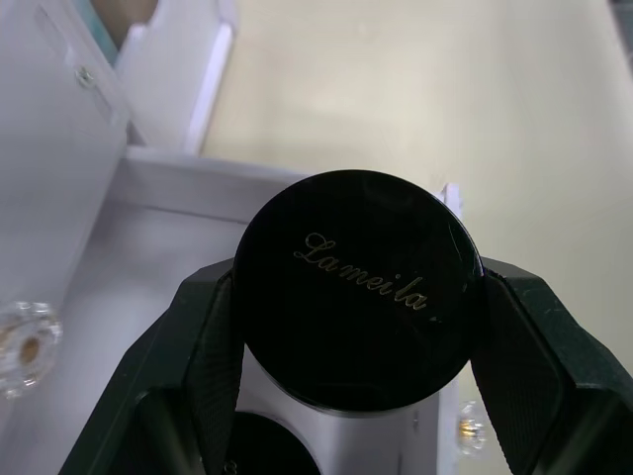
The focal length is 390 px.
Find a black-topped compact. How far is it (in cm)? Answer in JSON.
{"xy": [359, 272], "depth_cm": 7.9}
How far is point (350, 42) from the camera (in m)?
0.239
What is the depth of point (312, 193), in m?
0.084
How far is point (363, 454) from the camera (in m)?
0.139
